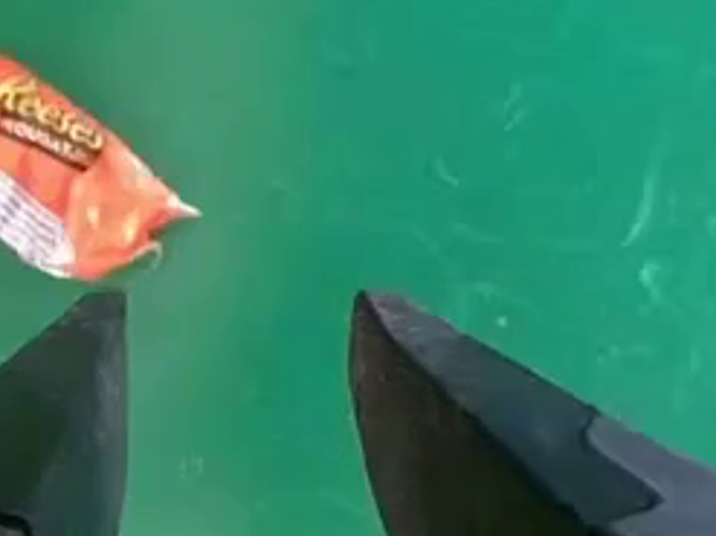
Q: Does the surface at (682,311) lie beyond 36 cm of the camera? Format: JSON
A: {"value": false}
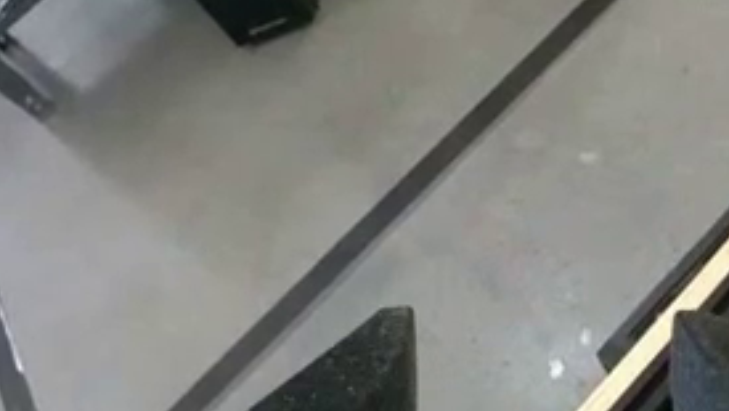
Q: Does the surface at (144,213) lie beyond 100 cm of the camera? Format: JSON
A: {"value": true}
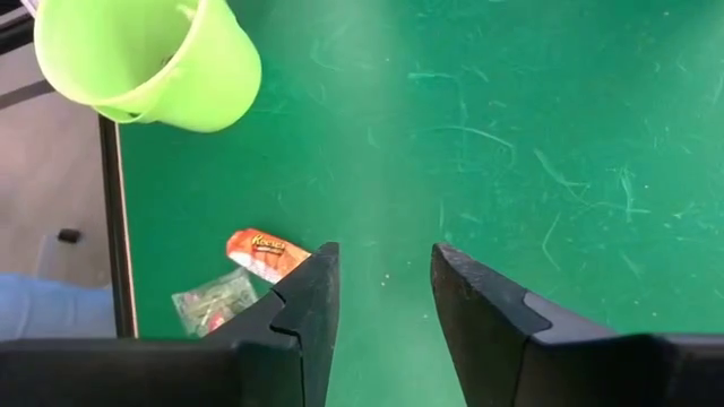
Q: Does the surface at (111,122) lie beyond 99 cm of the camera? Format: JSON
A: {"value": false}
